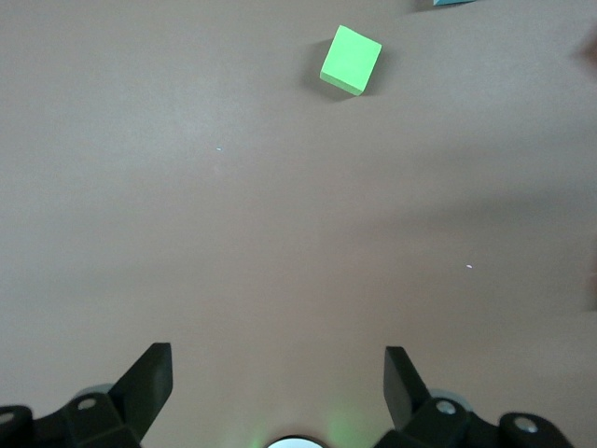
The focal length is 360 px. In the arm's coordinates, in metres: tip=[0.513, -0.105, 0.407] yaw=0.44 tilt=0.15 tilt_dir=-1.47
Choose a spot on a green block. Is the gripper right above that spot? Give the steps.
Green block: pixel (349, 64)
Where the gripper would land: (307, 208)
Offset right in the image ≈ 0.058 m
Offset up in the image ≈ 0.196 m
Image right, in the arm's axes = (cos(yaw), sin(yaw)) = (cos(0.44), sin(0.44)) = (0.905, 0.426)
Image up, in the arm's axes = (-sin(yaw), cos(yaw)) = (-0.426, 0.905)
Move = offset right × image right + offset up × image up = 0.058 × (0.905, 0.426) + 0.196 × (-0.426, 0.905) = (-0.031, 0.202) m
Goal = tip + move = (0.513, -0.105) + (-0.031, 0.202) = (0.482, 0.097) m
Distance to move = √((-0.031)² + 0.202²) = 0.204 m
Lined up (within 0.02 m)? 0.204 ≥ 0.02, so no
